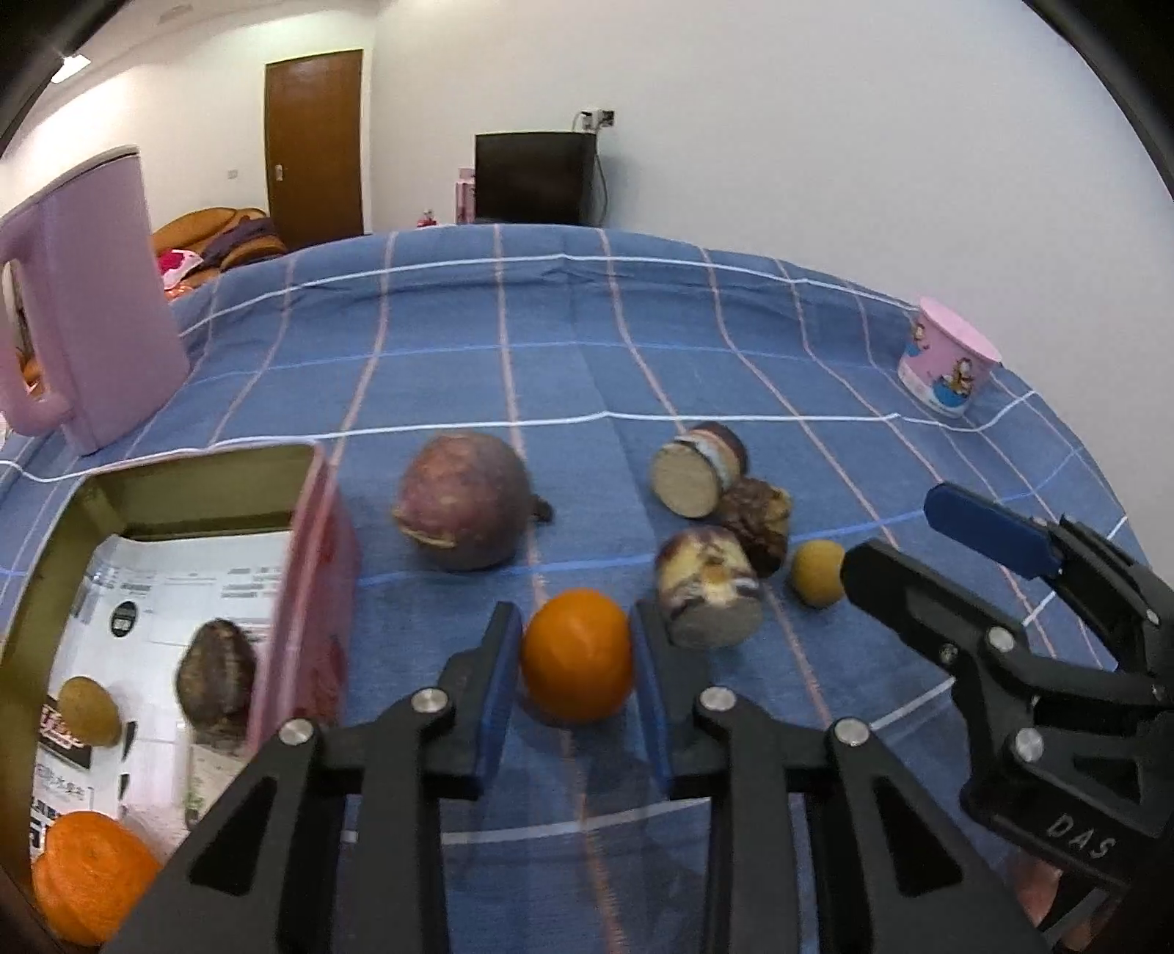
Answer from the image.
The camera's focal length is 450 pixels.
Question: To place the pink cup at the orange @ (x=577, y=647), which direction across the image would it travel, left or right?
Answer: left

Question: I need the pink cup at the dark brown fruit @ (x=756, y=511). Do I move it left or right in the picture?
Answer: left

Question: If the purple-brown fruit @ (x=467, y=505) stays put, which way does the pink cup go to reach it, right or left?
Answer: left

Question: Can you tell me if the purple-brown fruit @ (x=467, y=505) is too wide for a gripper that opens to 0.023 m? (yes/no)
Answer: Yes.

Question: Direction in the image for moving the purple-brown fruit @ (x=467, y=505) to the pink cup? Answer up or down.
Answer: up

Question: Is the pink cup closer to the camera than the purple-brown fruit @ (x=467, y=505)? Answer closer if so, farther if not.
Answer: farther

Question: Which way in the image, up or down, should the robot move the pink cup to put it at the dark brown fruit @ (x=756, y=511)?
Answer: down

